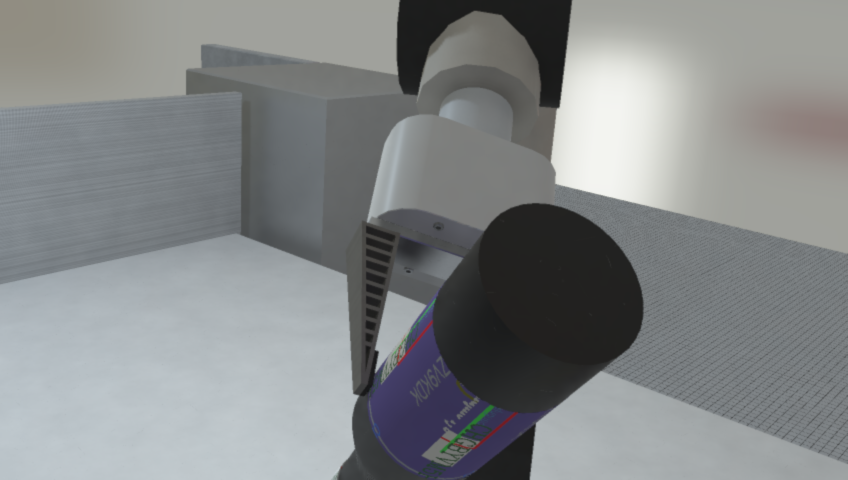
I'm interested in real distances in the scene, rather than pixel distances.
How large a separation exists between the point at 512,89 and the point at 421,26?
65 mm

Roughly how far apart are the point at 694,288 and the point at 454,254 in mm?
3822

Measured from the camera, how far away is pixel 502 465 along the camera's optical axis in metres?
0.816

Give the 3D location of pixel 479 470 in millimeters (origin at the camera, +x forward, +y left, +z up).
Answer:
(819, -52, -214)

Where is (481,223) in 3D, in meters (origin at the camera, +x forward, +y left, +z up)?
(0.405, -0.026, 0.008)

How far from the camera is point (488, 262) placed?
0.278 metres

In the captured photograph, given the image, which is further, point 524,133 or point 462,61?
point 524,133

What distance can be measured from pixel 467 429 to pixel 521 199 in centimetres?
14.1

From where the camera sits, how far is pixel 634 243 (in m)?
4.658

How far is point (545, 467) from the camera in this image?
1042 mm

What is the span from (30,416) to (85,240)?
562mm

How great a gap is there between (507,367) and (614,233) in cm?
465.1

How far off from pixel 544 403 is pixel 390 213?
0.137m

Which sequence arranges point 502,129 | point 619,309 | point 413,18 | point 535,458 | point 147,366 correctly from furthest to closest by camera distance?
point 147,366 → point 535,458 → point 413,18 → point 502,129 → point 619,309

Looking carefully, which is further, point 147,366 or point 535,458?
point 147,366

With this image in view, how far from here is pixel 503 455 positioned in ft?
2.678

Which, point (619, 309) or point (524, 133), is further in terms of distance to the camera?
point (524, 133)

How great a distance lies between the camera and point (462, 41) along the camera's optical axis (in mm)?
471

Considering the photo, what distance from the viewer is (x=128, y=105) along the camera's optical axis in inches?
62.10

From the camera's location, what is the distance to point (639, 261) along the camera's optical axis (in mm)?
4361

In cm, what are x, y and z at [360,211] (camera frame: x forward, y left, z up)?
(179.8, 13.0, 5.8)

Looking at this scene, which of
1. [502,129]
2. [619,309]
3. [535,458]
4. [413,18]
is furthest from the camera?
[535,458]

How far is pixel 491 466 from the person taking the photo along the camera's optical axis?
817mm
